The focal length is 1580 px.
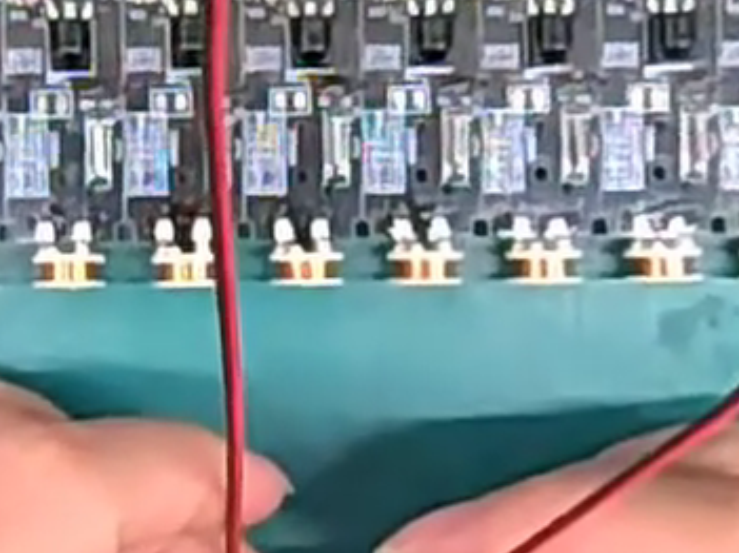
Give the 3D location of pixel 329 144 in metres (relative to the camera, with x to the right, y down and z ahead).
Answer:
(-0.005, -0.018, 0.212)

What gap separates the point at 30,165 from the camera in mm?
206

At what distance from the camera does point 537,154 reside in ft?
0.71

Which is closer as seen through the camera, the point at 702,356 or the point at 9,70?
the point at 9,70

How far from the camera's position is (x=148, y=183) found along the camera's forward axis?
209 mm

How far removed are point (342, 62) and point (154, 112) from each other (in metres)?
0.03

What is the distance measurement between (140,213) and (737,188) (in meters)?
0.08

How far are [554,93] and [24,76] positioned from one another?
7.0cm

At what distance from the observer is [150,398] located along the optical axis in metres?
0.21

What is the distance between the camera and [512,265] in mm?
217

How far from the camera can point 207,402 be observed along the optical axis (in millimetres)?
214

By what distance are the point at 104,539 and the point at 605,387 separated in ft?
0.28

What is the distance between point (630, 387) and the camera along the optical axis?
0.23 metres

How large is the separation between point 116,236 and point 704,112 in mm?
80

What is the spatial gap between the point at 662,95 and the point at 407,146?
0.03 metres

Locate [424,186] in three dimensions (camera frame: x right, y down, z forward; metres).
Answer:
(0.007, -0.012, 0.215)

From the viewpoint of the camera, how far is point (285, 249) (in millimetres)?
212

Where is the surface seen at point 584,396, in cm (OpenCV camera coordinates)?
(2.9, 1.7, 22.5)

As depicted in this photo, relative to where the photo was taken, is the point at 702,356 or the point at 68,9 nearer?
the point at 68,9

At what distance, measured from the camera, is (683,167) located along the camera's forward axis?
220 millimetres
